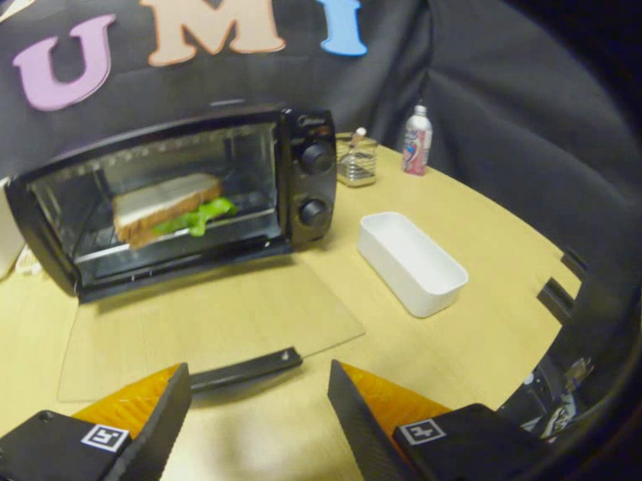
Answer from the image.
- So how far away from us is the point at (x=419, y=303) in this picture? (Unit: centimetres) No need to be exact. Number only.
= 24
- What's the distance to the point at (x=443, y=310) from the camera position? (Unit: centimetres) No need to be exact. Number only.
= 26
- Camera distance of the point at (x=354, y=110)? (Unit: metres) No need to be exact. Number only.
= 0.77
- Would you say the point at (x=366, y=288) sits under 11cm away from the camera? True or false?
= False
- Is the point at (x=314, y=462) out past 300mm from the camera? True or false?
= False
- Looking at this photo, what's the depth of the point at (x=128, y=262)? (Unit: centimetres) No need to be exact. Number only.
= 23
